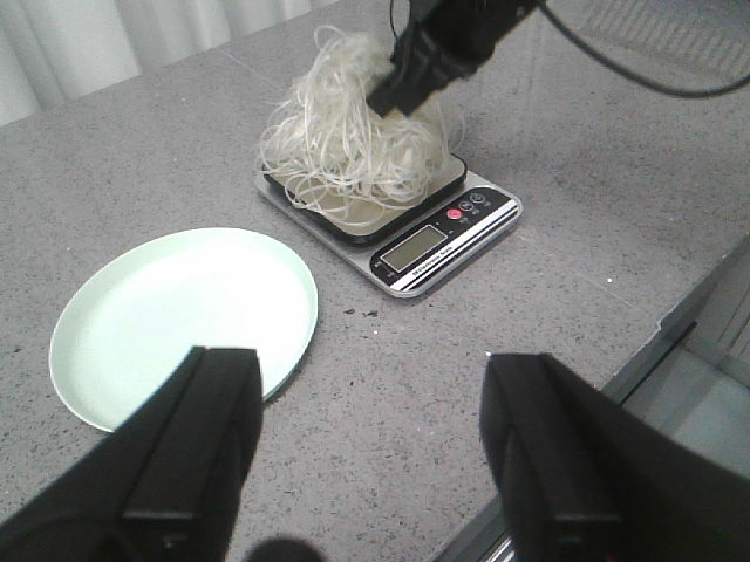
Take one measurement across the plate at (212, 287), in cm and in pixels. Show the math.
Actual span ≈ 18.0 cm
Edge pixels: (50, 350), (317, 296)
Apparent span = sqrt((317 - 50)^2 + (350 - 296)^2) = 272 px
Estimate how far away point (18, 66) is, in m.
0.643
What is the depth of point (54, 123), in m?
0.646
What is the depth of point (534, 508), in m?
0.083
